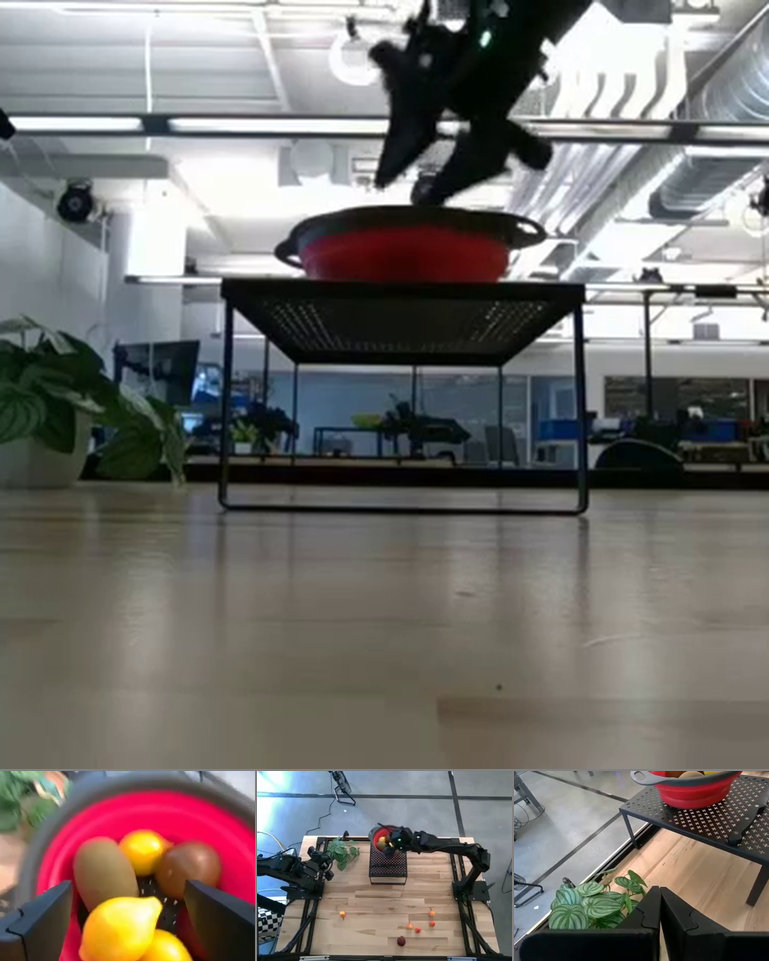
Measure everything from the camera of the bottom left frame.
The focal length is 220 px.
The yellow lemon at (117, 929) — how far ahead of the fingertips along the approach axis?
approximately 1.4 centimetres
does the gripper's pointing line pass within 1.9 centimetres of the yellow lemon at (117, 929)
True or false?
false
